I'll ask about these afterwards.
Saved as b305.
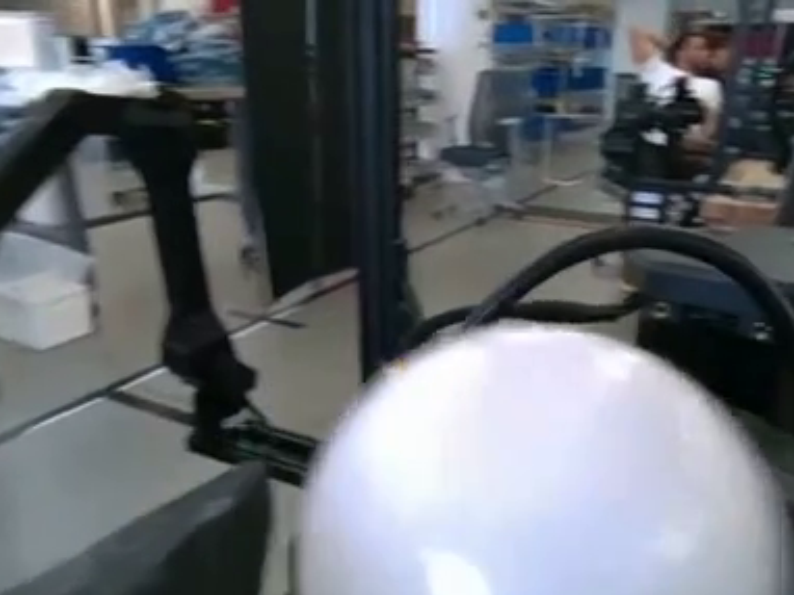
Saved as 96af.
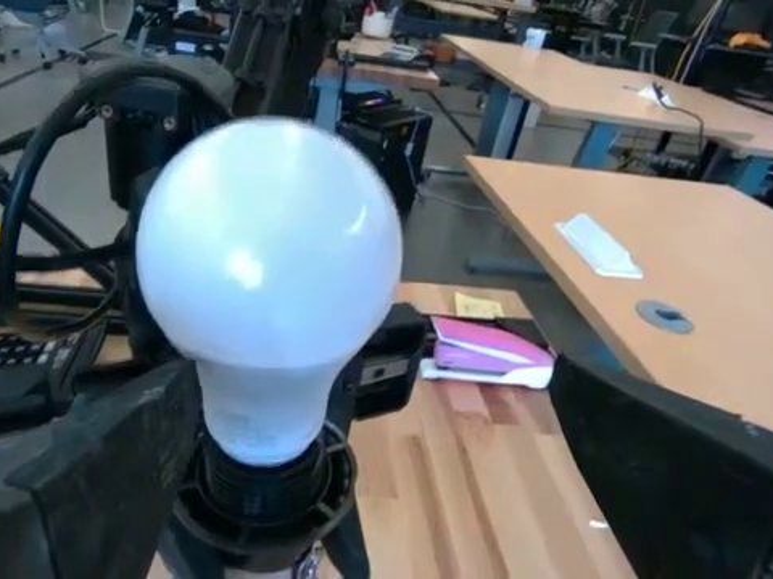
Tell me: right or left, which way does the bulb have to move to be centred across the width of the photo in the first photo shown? Left
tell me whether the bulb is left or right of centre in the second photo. Left
